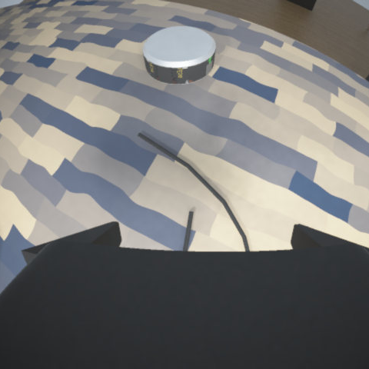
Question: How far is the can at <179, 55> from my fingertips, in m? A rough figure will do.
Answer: 0.19

